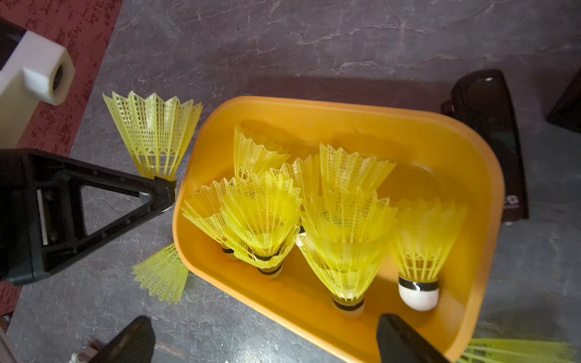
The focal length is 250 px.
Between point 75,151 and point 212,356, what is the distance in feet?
1.480

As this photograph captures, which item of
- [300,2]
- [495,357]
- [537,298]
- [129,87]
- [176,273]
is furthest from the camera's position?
[129,87]

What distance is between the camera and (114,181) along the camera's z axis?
0.146 metres

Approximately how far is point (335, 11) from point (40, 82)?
0.955 feet

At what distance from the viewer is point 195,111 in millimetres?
171

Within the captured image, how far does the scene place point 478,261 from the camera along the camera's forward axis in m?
0.153

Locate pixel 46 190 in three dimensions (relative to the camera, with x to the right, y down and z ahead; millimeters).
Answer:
(-132, 4, 120)

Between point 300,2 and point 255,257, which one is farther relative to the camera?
point 300,2

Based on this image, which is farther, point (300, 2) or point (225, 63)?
point (225, 63)

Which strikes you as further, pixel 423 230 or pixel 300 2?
pixel 300 2

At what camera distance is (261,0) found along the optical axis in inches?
13.74

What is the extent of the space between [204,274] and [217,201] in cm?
6.5

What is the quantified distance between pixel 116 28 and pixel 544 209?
0.686m

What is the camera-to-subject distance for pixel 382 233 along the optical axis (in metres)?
0.169

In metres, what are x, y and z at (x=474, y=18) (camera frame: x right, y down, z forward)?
(0.164, -0.137, 0.248)

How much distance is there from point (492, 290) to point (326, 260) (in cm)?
13.3

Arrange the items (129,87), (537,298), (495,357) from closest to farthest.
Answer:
(495,357), (537,298), (129,87)

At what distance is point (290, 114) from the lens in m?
0.232

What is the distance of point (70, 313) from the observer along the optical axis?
35.7 centimetres

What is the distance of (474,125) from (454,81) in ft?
0.239

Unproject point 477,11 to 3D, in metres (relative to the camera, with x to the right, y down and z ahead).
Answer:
(0.167, -0.143, 0.249)

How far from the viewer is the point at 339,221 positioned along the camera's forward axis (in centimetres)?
19.7

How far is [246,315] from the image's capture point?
26.0cm
